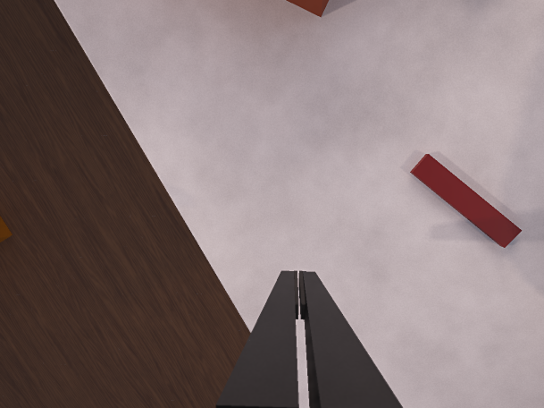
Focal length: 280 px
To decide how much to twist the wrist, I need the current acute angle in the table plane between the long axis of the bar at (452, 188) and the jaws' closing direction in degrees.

37

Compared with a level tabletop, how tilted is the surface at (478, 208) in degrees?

0

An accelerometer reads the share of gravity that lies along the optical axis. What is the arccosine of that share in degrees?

11

